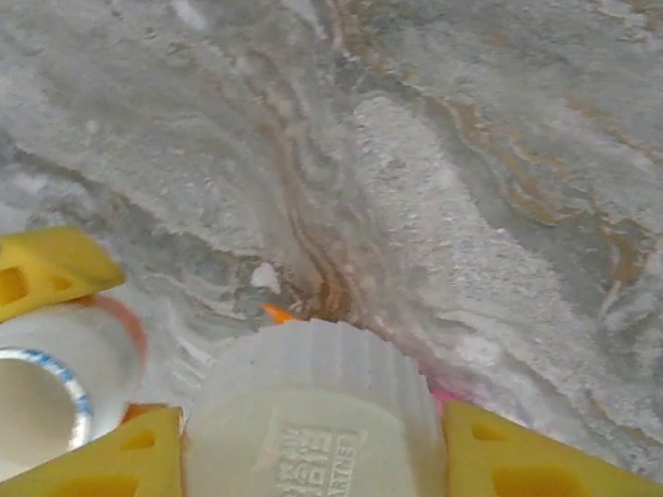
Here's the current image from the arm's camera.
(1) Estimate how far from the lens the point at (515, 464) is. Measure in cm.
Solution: 7.4 centimetres from the camera.
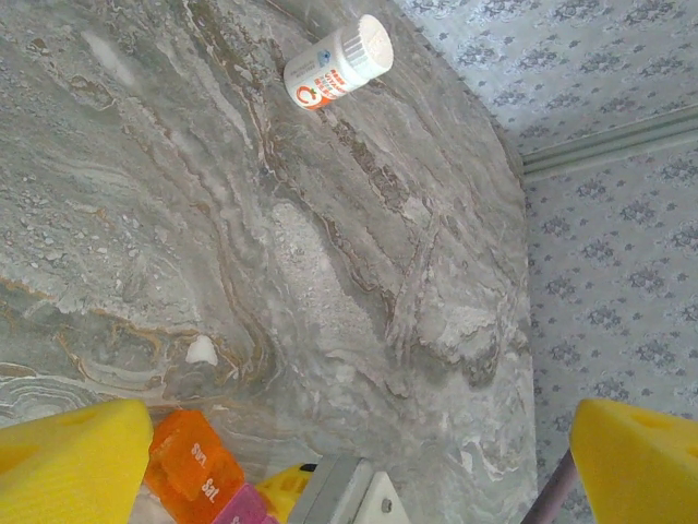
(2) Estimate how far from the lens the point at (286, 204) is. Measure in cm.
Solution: 33.4 centimetres from the camera.
